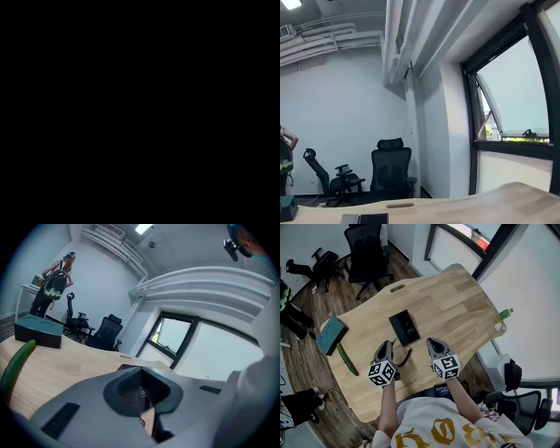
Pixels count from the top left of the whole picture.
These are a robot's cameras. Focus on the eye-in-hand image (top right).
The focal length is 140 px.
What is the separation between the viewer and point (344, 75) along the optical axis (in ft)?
7.401

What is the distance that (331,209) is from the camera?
38.6 centimetres

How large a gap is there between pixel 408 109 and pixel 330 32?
170.2 centimetres

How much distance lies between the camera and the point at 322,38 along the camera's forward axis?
6.140 feet

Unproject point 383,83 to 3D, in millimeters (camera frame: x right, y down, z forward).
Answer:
(-582, -495, 2375)

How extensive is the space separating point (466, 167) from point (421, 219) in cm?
117.2

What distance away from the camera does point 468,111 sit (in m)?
1.535

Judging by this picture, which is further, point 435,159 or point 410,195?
point 435,159

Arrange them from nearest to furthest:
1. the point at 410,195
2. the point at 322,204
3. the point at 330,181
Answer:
the point at 410,195 → the point at 322,204 → the point at 330,181

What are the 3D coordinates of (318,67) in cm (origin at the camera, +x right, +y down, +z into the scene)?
(-172.2, -93.7, 215.9)

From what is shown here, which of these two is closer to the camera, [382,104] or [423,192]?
[423,192]

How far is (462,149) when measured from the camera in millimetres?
1447

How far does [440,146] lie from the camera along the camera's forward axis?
161.6cm

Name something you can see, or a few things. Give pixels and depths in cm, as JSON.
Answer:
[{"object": "telephone", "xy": [365, 221], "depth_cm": 22.2}]

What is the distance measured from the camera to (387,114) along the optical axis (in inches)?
91.10

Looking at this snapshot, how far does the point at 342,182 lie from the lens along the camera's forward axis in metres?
1.453

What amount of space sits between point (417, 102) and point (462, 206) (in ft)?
6.070

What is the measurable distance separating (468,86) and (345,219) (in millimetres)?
1575
